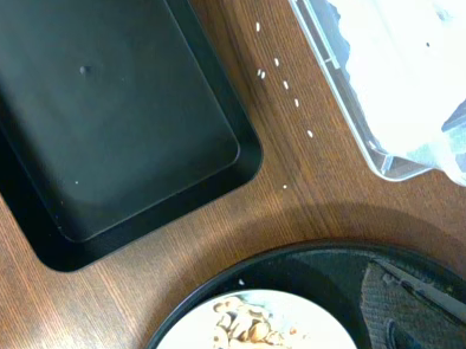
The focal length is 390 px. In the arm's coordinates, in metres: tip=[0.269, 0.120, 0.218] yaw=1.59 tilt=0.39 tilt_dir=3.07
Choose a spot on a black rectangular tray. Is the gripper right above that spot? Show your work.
Black rectangular tray: at (84, 99)
Where the gripper would land: (167, 169)
Offset right in the picture ≈ -0.069 m
Offset up in the picture ≈ 0.057 m
Picture right, in the arm's axes = (cos(yaw), sin(yaw)) = (cos(1.59), sin(1.59)) = (-0.019, 1.000)
Picture up, in the arm's axes = (-sin(yaw), cos(yaw)) = (-1.000, -0.019)
Move = offset right * picture right + offset up * picture up = -0.069 * (-0.019, 1.000) + 0.057 * (-1.000, -0.019) = (-0.056, -0.070) m
Target = tip + move = (0.269, 0.120) + (-0.056, -0.070) = (0.213, 0.050) m
Length of the move = sqrt((-0.056)^2 + (-0.070)^2) = 0.090 m
Lined up (within 0.02 m)? 0.090 >= 0.02, so no
